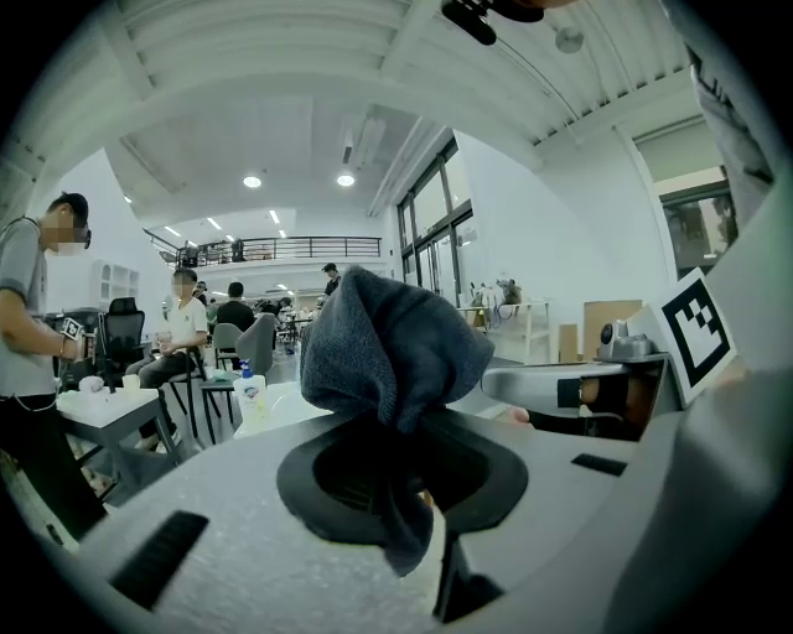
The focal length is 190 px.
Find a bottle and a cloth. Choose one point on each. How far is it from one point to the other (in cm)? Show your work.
Bottle: at (249, 388), depth: about 43.0 cm
Cloth: at (387, 347), depth: about 10.0 cm
Offset in the image plane: about 45.0 cm
Depth offset = 43.0 - 10.0 = 33.0 cm
Total distance = sqrt(offset in the image plane^2 + depth offset^2) = sqrt(45.0^2 + 33.0^2) = 55.8 cm
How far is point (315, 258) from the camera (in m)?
5.678
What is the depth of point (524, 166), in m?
1.621
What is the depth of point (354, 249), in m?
6.219
